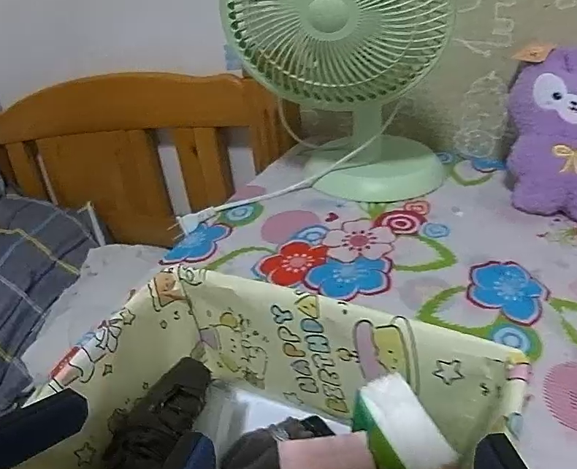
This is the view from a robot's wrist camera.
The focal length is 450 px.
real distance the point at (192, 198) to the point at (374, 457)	0.715 metres
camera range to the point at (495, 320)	0.319 metres
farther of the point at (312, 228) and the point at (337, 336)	the point at (312, 228)
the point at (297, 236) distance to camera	0.449 metres
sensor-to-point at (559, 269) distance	0.365 metres
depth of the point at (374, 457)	0.172 metres
